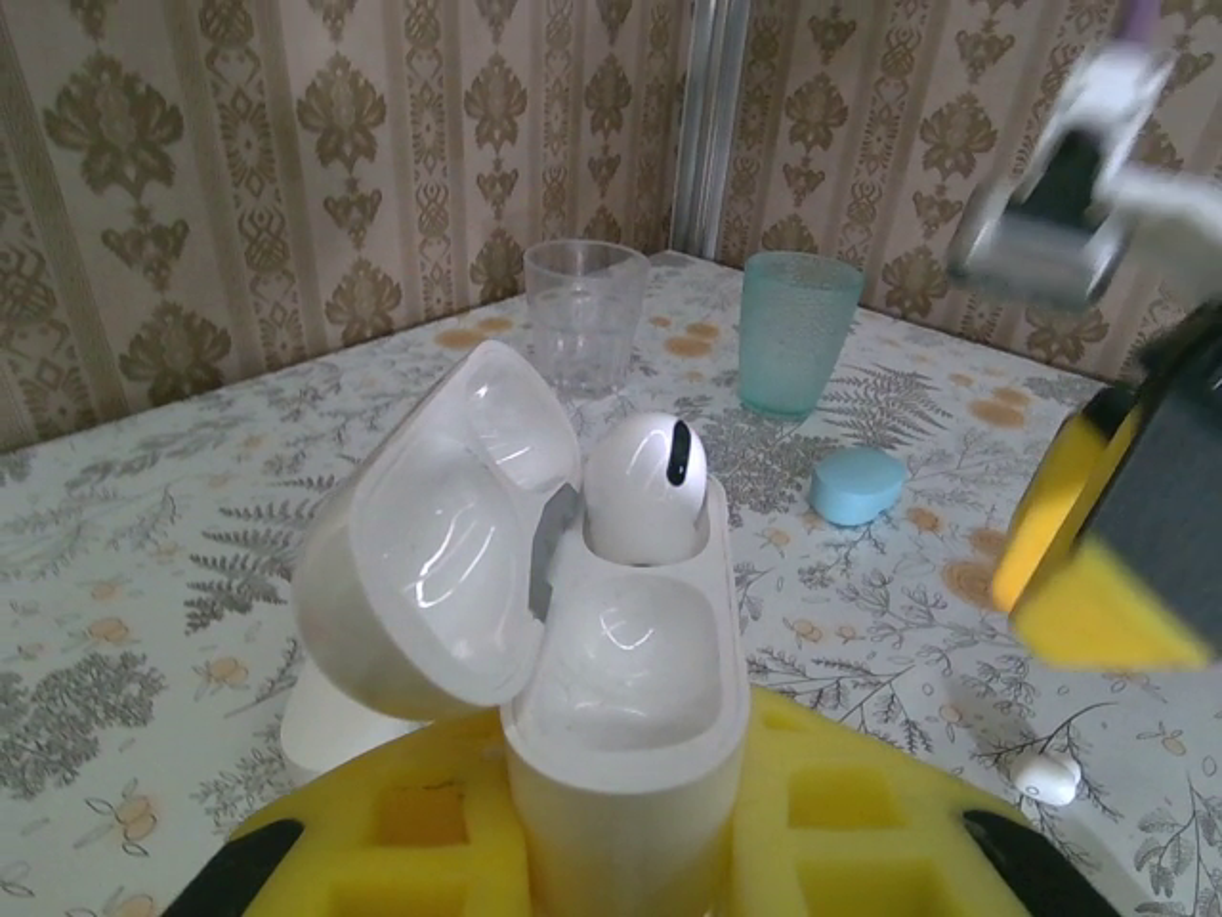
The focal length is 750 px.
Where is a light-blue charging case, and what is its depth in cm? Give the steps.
Location: (854, 482)
Opposite edges: (812, 487), (902, 487)
Size in the image = 902 - 812 = 90 px
Physical size ~ 4.9 cm
Depth = focal length * physical size / size in the image = 750 * 4.9 / 90 = 40.8 cm
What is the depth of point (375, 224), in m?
0.555
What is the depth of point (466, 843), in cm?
6.1
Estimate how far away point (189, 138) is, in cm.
43.6
